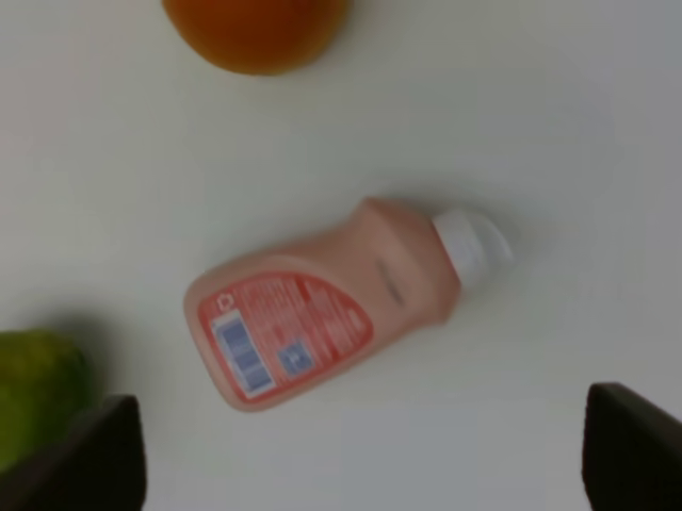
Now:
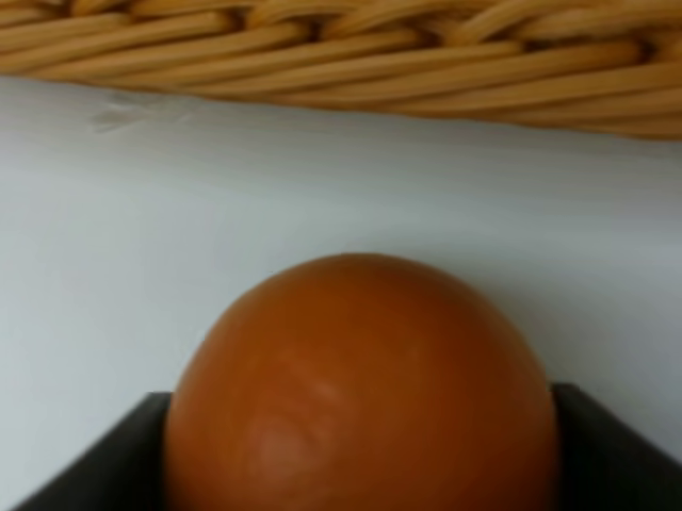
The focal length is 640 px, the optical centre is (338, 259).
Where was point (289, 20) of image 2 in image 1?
out of view
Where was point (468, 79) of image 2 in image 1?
out of view
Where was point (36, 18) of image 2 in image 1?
out of view
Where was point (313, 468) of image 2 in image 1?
out of view
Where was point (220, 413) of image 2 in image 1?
out of view
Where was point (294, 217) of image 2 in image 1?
out of view
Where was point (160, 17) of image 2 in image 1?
out of view
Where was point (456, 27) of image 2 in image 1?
out of view
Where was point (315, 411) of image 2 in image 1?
out of view
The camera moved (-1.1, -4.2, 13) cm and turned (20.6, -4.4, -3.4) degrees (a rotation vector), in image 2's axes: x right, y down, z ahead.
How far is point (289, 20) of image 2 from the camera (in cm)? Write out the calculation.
Same point in image 1: out of view, so can't triangulate
Depth by eye ≈ 9.3 cm
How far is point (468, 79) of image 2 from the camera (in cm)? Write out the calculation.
Same point in image 1: out of view, so can't triangulate
Depth by eye ≈ 8.6 cm
